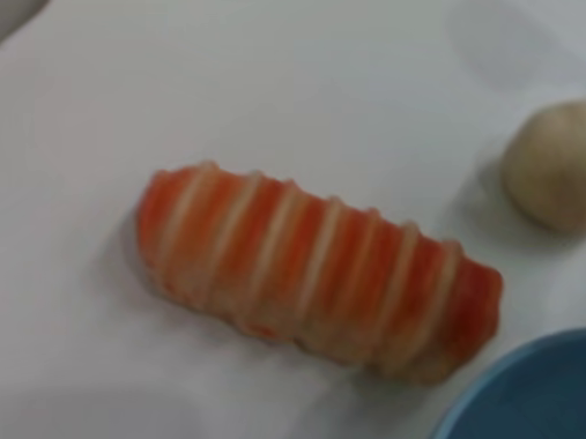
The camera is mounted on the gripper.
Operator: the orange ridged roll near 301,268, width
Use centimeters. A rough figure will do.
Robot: Around 6 centimeters.
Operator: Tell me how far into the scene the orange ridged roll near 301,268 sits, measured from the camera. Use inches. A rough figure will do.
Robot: Around 10 inches.
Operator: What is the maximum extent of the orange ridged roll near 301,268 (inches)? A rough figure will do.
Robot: Around 5 inches.
